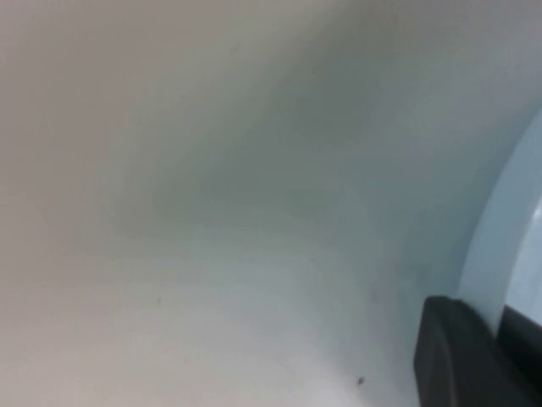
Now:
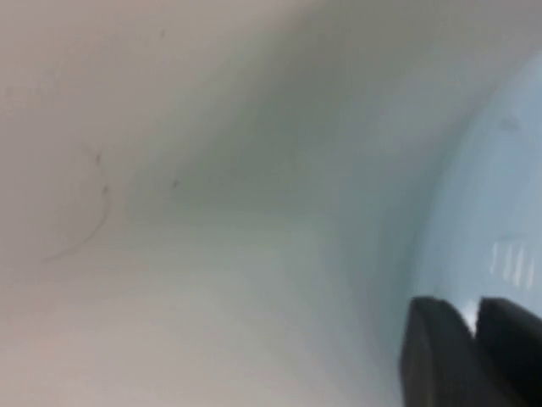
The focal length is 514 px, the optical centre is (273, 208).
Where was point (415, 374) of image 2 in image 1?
on the gripper
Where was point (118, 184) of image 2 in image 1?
out of view
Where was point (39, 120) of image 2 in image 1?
out of view
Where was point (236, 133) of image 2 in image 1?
out of view
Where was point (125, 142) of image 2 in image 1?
out of view
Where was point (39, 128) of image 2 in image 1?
out of view
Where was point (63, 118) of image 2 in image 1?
out of view
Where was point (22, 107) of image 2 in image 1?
out of view
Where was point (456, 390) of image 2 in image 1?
on the gripper
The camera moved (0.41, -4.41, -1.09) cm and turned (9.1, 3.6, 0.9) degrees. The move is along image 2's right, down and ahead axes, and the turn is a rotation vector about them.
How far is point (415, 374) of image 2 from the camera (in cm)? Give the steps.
In image 1: it moves with the camera, so can't triangulate
Estimated depth ≈ 10.6 cm
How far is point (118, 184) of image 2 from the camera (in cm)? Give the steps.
In image 1: out of view, so can't triangulate
Estimated depth ≈ 17.5 cm
